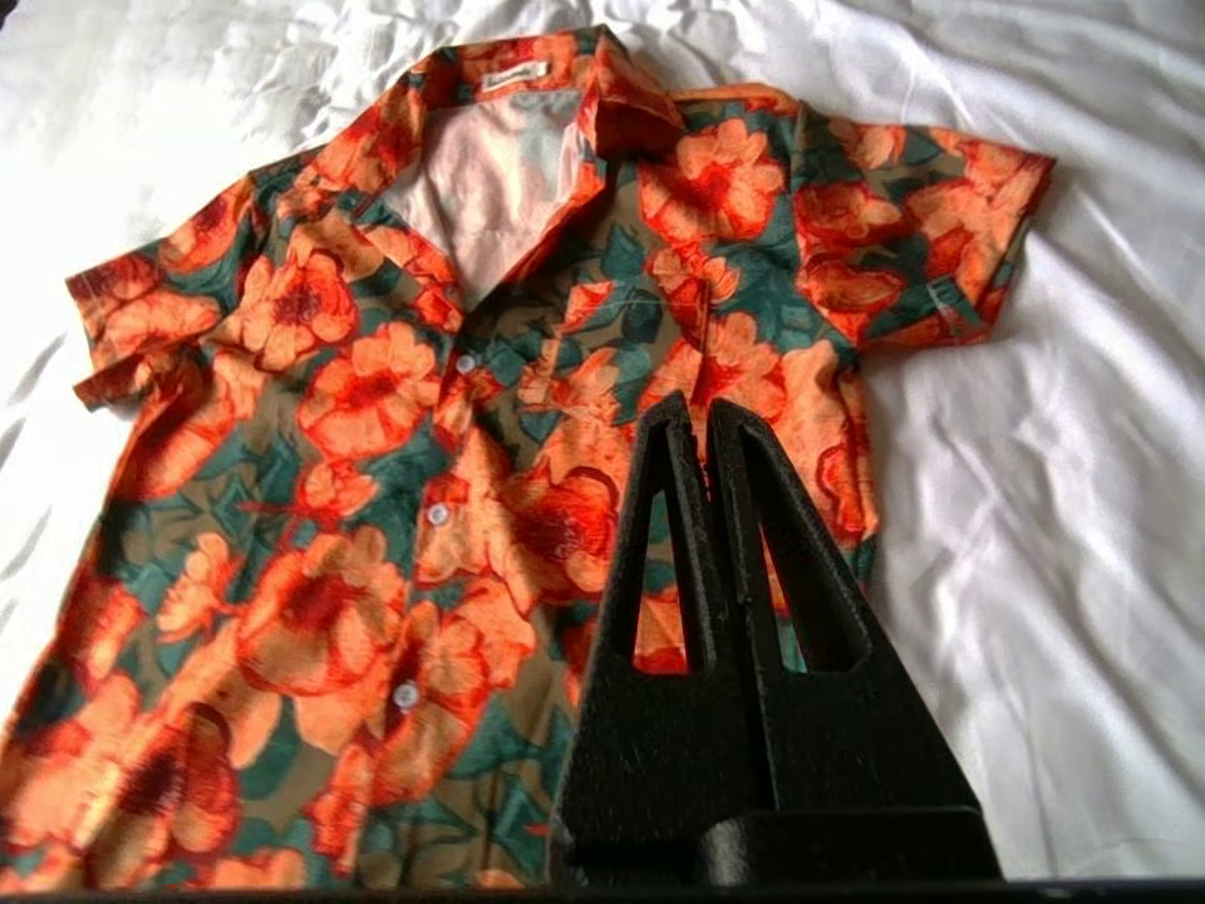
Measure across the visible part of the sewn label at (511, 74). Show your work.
True size ≈ 5.6 cm
Opposite edges: (482, 83), (547, 65)
Size in pixels = √((547 − 482)² + (83 − 65)²) = 67 px
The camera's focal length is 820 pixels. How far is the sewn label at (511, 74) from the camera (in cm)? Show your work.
Depth = focal length × true size / size in pixels = 820 × 5.6 / 67 = 68.5 cm
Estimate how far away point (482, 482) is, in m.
0.475
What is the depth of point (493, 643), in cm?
44.3
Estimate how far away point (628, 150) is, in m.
0.552
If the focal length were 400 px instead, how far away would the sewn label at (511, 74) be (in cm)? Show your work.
Depth = focal length × true size / size in pixels = 400 × 5.6 / 67 = 33.4 cm
